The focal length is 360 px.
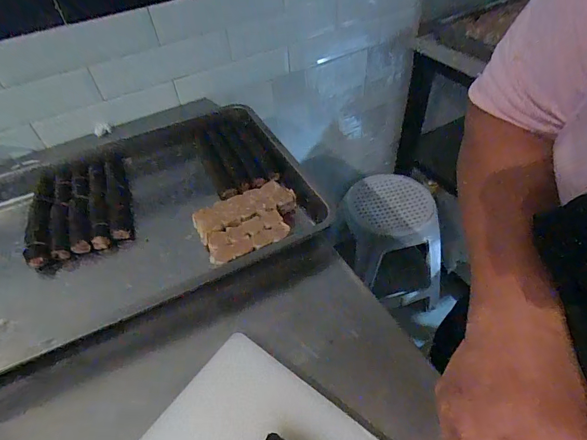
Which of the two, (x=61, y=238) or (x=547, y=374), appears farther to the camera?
(x=61, y=238)

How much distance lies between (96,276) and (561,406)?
545 millimetres

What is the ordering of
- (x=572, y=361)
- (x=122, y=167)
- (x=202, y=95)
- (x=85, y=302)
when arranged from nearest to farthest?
(x=572, y=361) → (x=85, y=302) → (x=122, y=167) → (x=202, y=95)

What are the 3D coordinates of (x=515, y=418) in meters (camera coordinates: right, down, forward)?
(0.135, 0.121, 0.217)

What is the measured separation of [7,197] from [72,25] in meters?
0.341

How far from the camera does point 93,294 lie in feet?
1.645

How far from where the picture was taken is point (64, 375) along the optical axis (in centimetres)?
42.0

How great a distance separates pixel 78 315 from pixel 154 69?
1.768 ft

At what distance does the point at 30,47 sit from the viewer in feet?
2.166

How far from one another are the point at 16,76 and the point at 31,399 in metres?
0.590

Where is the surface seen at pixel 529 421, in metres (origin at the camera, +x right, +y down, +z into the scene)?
(0.141, 0.120, 0.213)

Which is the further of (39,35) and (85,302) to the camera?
(39,35)

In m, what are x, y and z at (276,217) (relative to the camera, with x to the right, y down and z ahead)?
(-0.026, -0.004, 0.535)

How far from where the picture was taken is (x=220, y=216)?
53.4cm

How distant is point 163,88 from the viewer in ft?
2.694

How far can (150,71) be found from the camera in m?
0.767

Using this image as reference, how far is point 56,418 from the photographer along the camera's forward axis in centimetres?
39.1

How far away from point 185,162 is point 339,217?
343 mm

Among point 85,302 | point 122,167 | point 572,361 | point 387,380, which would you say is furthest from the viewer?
point 122,167

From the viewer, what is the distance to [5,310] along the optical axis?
492mm

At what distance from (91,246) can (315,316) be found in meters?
0.355

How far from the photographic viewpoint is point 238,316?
0.464m

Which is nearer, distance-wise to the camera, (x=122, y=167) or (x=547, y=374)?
(x=547, y=374)
